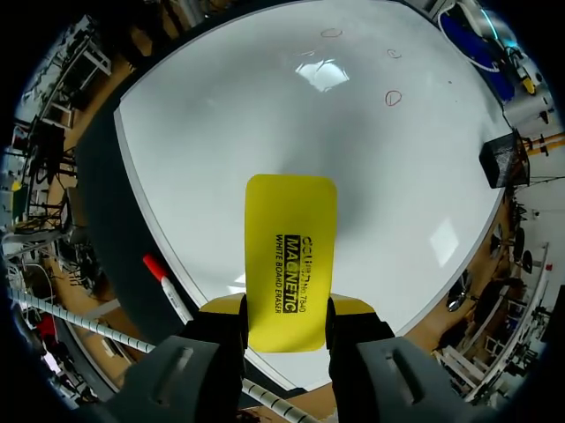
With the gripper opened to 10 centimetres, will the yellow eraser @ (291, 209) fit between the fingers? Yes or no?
yes
